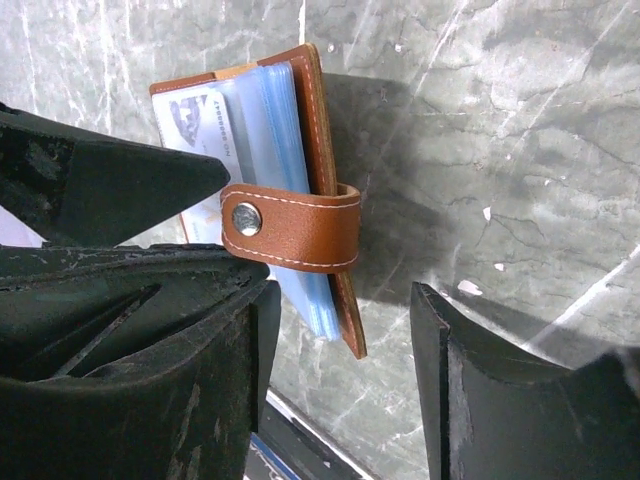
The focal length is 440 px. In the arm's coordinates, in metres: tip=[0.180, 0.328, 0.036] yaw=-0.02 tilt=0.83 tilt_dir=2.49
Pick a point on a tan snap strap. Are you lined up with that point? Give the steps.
Tan snap strap: at (293, 230)
Where the gripper would land, going straight down: (345, 292)
Gap right in the picture ~ 0.004 m
Gap up in the picture ~ 0.031 m
Picture right, in the arm's axes = (cos(yaw), sin(yaw)) = (cos(-0.02), sin(-0.02)) = (1.000, -0.020)
Picture up, in the arm's axes = (-sin(yaw), cos(yaw)) = (0.020, 1.000)
Move = gap right * picture right + gap up * picture up = 0.004 * (1.000, -0.020) + 0.031 * (0.020, 1.000) = (0.005, 0.031) m
Target = tip + move = (0.180, 0.328) + (0.005, 0.031) = (0.185, 0.359) m
Distance to move = sqrt(0.005**2 + 0.031**2) = 0.031 m
Lined up (within 0.02 m)? 0.031 >= 0.02, so no
